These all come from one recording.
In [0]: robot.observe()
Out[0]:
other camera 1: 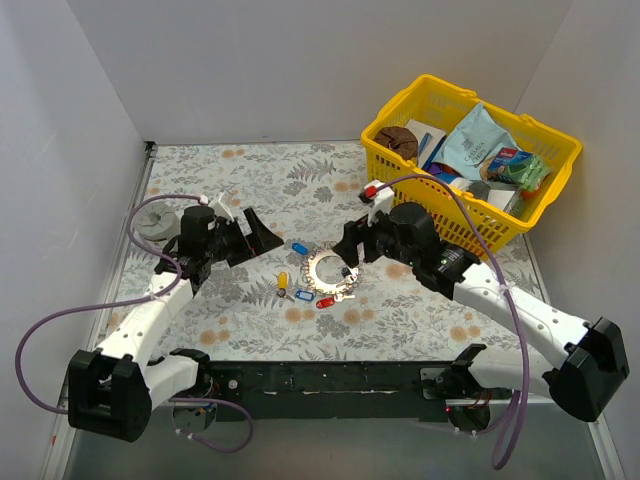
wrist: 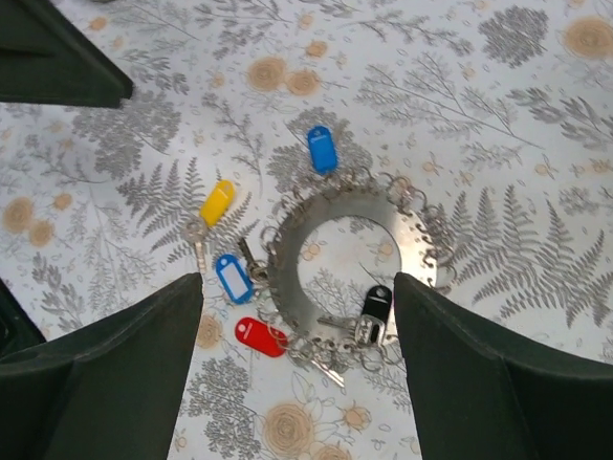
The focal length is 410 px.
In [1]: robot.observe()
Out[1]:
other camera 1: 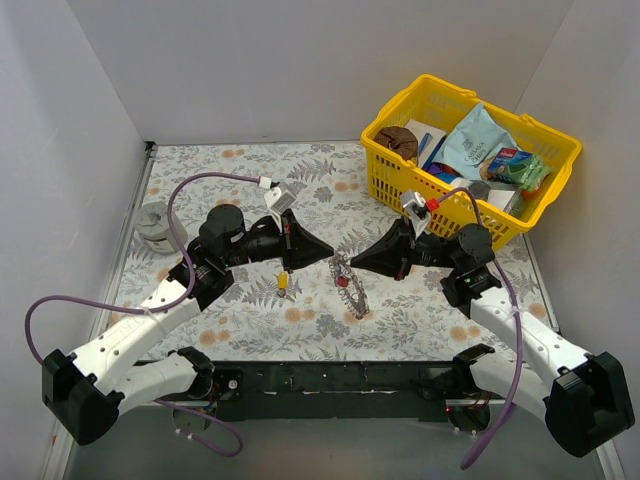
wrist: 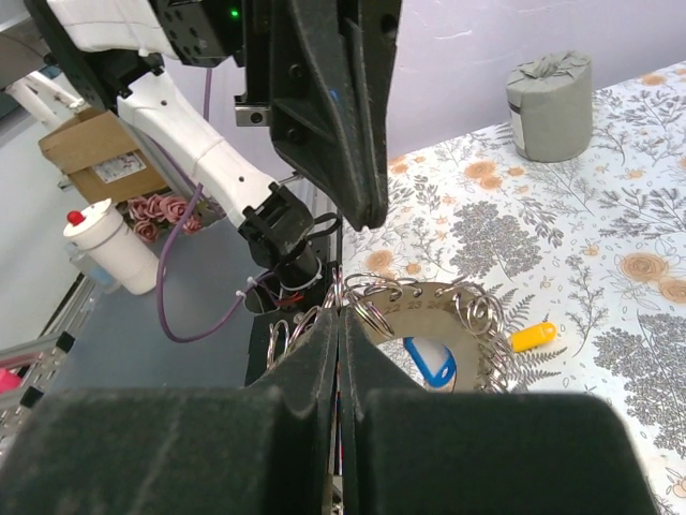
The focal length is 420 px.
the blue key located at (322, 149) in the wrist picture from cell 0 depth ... 371 millimeters
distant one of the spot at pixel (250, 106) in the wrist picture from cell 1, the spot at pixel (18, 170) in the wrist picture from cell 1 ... the spot at pixel (18, 170) in the wrist picture from cell 1
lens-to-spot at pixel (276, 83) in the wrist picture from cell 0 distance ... 405 millimeters
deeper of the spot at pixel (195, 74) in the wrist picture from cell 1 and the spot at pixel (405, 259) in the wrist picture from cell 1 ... the spot at pixel (195, 74) in the wrist picture from cell 1
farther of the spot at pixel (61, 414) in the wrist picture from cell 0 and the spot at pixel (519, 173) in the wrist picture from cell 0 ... the spot at pixel (519, 173) in the wrist picture from cell 0
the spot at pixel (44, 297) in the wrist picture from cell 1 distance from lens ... 2363 millimeters
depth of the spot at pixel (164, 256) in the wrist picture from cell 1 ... 469 millimeters
